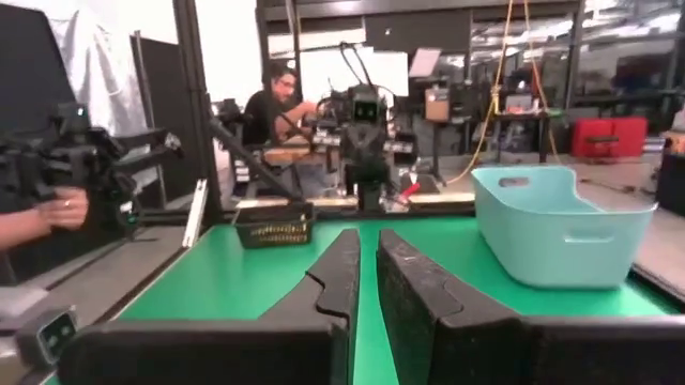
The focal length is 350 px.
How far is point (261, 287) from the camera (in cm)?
53.4
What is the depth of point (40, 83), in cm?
221.6
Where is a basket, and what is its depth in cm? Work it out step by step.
Position in the image: (272, 226)
Opposite edges: (237, 229), (312, 222)
Apparent span = sqrt((312 - 237)^2 + (229 - 222)^2) = 75 px
Actual span: about 13.9 cm
Distance = focal length * actual span / apparent span = 350 * 13.9 / 75 = 64.9 cm
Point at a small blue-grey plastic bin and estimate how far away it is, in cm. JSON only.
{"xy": [564, 244], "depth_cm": 42.7}
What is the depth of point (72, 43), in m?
2.59
